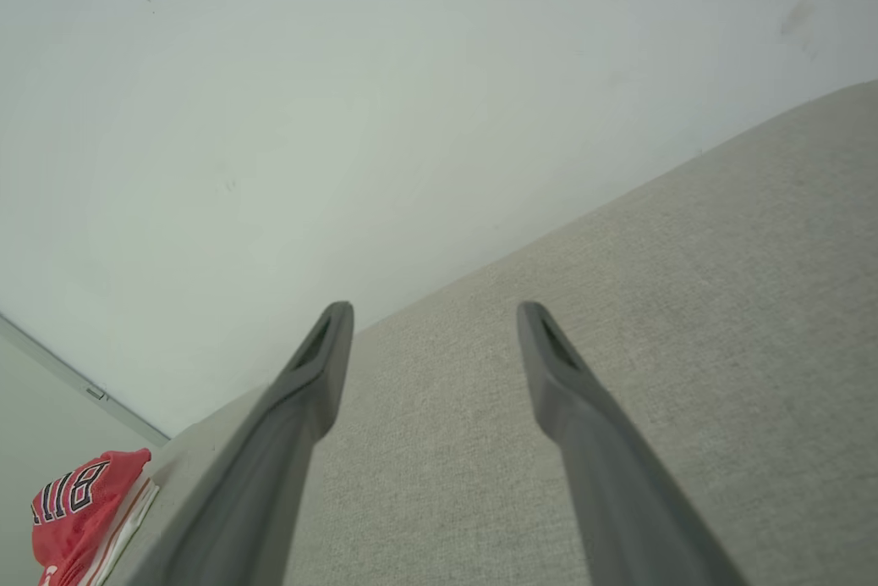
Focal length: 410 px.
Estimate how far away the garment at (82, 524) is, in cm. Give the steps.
Real span ≈ 12.2 cm
Opposite edges: (34, 526), (140, 523)
Span in the image = √((140 - 34)² + (526 - 523)²) = 106 px
Depth = focal length × real span / span in the image = 410 × 12.2 / 106 = 47.2 cm
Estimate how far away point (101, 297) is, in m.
0.806
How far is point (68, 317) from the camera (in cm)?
84.5
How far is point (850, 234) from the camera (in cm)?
23.3
